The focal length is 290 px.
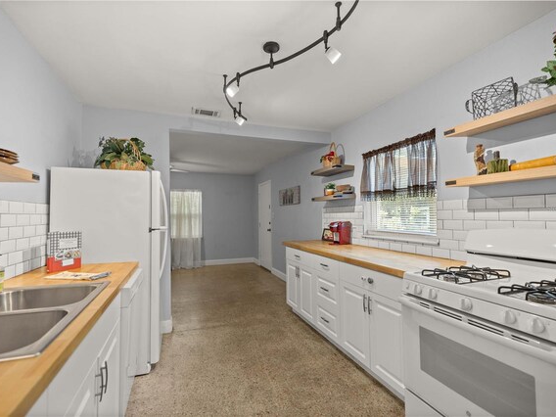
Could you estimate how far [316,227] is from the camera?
175 inches

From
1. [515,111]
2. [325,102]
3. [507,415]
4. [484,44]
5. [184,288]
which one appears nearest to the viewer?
[507,415]

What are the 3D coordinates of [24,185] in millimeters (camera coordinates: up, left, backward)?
(150, 1657, -1838)

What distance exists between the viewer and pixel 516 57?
197 centimetres

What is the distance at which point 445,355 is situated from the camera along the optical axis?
1508 mm

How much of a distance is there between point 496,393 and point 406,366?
52 centimetres

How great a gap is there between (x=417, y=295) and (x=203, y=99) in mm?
2539

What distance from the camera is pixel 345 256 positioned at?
8.29 feet

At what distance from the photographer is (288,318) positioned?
355cm

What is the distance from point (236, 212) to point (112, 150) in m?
5.03

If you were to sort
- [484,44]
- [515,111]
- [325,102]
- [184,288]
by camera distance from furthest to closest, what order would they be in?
[184,288] > [325,102] > [484,44] > [515,111]

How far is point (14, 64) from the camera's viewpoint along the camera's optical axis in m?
1.72

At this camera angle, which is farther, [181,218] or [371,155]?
[181,218]

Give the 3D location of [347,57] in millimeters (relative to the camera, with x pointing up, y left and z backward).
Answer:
(1141, -523, -2212)

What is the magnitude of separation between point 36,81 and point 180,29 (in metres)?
1.12

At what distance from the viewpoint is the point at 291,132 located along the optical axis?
13.0ft

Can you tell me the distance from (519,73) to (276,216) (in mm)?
4517

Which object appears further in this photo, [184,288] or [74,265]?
[184,288]

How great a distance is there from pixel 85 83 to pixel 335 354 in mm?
3315

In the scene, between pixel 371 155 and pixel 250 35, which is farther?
pixel 371 155

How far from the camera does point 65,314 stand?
1.13 metres

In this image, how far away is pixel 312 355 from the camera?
2.65 meters

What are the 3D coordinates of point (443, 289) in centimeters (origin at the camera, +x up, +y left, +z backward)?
(-41, -85, -152)
